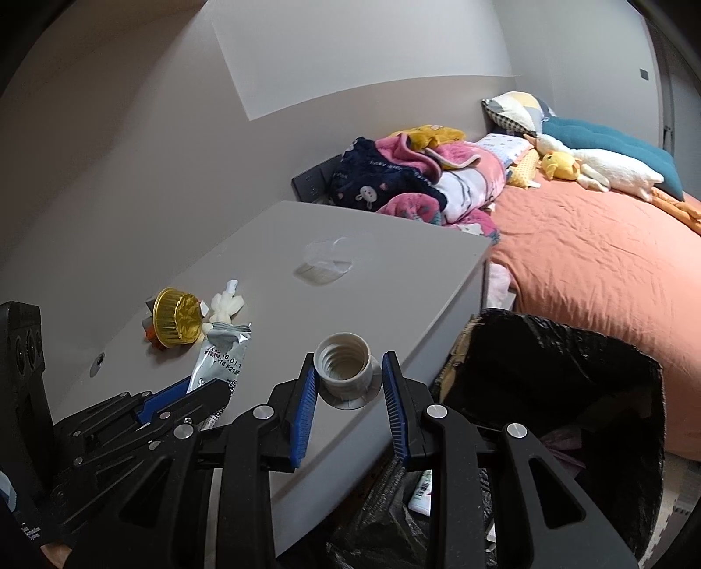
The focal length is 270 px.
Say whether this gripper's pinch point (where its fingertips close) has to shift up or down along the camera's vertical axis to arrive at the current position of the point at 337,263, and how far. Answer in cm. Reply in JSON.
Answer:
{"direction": "up", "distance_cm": 7.8}

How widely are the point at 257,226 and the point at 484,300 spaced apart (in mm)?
460

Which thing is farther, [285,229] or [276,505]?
[285,229]

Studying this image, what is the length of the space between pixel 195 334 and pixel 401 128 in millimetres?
886

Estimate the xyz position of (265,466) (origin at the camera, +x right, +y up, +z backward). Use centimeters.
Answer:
(-2.4, -4.8, -6.1)

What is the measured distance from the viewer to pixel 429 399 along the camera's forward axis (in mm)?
86

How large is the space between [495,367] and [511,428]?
0.356 m

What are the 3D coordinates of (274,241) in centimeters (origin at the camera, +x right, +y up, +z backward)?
(-13.7, 9.5, -45.9)

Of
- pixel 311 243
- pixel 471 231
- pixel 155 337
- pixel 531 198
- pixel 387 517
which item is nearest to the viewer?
pixel 387 517

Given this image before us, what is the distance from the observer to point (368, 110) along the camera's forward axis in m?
0.677

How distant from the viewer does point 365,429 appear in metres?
0.217

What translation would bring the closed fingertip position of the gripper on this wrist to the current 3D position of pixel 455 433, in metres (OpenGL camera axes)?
(0.029, -0.004, 0.063)

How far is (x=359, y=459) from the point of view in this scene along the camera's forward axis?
0.788ft

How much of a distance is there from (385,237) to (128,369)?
0.465m

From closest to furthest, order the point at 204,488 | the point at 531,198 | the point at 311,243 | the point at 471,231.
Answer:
the point at 204,488 → the point at 311,243 → the point at 471,231 → the point at 531,198

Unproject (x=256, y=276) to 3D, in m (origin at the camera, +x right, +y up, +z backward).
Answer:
(-0.143, 0.027, -0.389)

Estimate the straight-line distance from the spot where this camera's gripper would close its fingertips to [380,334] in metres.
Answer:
0.122

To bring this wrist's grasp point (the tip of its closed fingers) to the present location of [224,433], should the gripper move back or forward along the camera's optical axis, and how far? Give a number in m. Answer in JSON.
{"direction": "back", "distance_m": 0.058}

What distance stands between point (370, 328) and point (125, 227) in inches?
19.70

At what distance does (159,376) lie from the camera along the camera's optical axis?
28.8 centimetres

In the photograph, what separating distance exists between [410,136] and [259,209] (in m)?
0.411

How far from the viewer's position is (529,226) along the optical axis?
71.2 cm

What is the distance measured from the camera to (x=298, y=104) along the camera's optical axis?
1.743ft

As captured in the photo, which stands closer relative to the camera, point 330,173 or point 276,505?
point 276,505

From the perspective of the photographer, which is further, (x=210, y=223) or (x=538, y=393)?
(x=210, y=223)

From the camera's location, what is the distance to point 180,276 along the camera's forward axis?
49.2 centimetres

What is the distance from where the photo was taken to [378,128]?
2.402 feet
